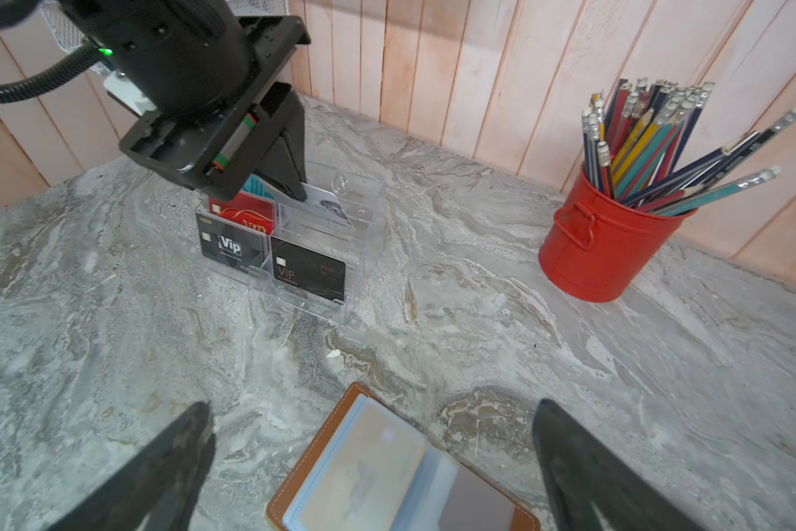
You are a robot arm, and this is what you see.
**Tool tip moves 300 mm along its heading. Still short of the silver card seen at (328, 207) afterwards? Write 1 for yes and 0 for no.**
0

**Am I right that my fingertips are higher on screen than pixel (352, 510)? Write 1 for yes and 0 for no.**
1

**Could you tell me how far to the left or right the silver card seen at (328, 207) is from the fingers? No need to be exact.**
30 mm left

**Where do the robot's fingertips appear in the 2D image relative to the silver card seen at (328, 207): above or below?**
below

